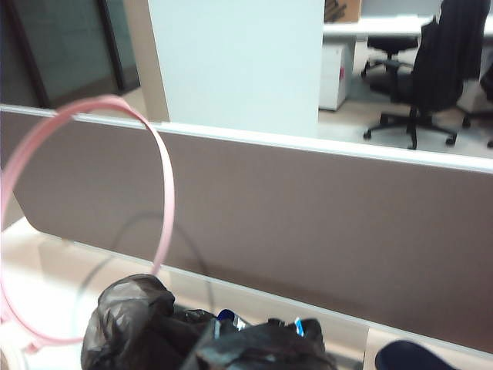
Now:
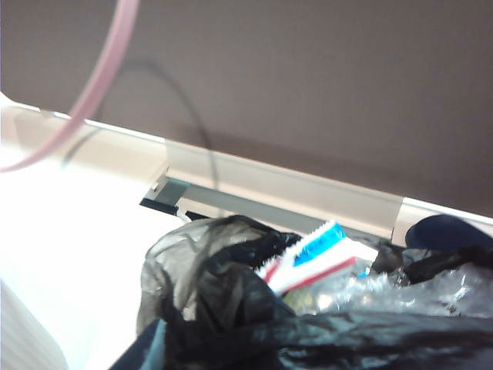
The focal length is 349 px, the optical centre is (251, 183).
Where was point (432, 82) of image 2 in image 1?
[375, 242]
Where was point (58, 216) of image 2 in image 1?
[75, 344]
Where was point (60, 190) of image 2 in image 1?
[77, 318]
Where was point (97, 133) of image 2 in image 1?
[110, 261]
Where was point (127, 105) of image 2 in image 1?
[139, 241]
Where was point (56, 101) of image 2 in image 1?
[78, 234]
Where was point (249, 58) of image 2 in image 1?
[239, 217]
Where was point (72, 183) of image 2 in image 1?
[87, 311]
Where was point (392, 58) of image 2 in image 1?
[343, 225]
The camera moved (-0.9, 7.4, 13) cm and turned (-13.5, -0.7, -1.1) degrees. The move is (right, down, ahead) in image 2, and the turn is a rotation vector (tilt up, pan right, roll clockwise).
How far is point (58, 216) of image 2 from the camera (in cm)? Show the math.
In image 1: (75, 344)
Lens distortion: small
With the camera's turn undone = (75, 344) rotated by (13.5, 0.7, 1.1) degrees = (91, 249)
Disparity in x = 91 - 58 = 33 px
Pixels from centre = 91 - 251 = -160 px
Depth = (focal length * move right - pixels from centre * move ahead) / disparity = (349 * (-0.9) - (-160) * 13) / 33 = (-314.1 - (-2080)) / 33 = 1765.9 / 33 = 53.5 cm
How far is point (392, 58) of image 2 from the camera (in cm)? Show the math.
In image 1: (343, 225)
Lens distortion: small
With the camera's turn undone = (343, 225) rotated by (13.5, 0.7, 1.1) degrees = (347, 144)
Disparity in y = 144 - 58 = 86 px
Pixels from centre = 144 - 183 = -39 px
Depth = (focal length * move down - pixels from centre * move ahead) / disparity = (349 * 7.4 - (-39) * 13) / 86 = (2582.6 - (-507)) / 86 = 3089.6 / 86 = 35.9 cm
